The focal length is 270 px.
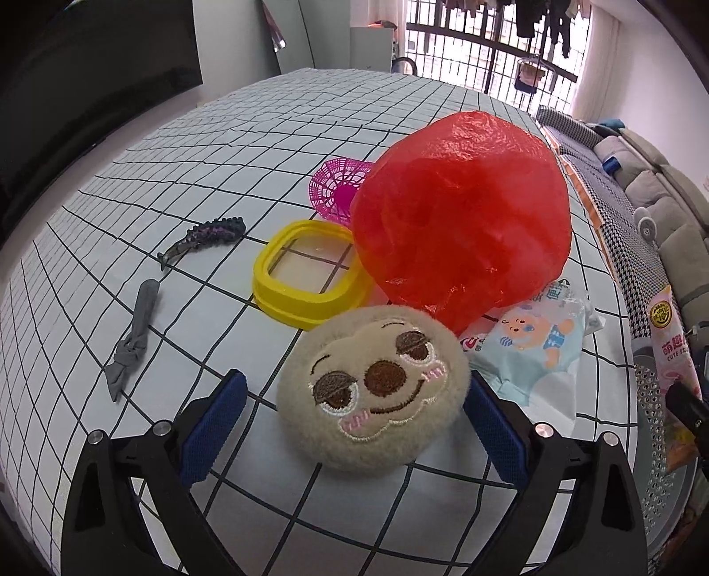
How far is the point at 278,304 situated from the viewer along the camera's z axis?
0.464 feet

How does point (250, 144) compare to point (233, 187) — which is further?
point (250, 144)

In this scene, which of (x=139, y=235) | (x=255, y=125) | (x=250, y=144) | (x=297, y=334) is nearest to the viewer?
(x=297, y=334)

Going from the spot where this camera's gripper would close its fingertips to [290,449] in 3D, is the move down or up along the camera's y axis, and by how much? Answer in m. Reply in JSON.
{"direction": "down", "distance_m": 0.036}

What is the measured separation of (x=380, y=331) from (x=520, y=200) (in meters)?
0.075

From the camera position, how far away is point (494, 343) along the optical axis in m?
0.109

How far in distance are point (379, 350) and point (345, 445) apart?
0.115 feet

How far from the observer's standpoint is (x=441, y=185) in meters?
0.085

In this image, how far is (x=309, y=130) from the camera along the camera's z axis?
0.308 m

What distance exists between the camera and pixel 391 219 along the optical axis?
10.1 centimetres

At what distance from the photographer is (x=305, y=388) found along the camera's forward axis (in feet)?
0.294

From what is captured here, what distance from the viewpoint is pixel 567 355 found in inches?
3.46

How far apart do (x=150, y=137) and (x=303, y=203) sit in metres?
0.522

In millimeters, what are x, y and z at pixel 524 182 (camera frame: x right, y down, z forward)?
(64, -43, 81)

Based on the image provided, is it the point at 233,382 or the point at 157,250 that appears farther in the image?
the point at 157,250

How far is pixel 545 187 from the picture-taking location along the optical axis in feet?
0.268

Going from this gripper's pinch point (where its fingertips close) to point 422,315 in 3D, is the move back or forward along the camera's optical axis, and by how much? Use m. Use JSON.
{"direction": "back", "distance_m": 0.021}

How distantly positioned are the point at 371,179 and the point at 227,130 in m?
0.382

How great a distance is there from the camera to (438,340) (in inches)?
3.94

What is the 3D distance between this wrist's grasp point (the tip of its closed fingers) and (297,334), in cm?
3.6

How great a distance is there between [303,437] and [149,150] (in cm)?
54.2

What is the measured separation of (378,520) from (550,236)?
145 millimetres

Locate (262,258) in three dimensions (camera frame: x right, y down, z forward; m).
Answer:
(-0.054, -0.022, 0.151)

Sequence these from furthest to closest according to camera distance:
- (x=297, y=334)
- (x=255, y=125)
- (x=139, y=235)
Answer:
(x=255, y=125) → (x=139, y=235) → (x=297, y=334)

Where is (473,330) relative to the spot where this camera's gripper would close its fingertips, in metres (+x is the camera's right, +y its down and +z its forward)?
(0.068, -0.015, 0.014)

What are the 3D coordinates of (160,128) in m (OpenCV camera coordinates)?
(-0.453, -0.392, 0.417)

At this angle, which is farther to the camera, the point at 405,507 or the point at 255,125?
the point at 255,125
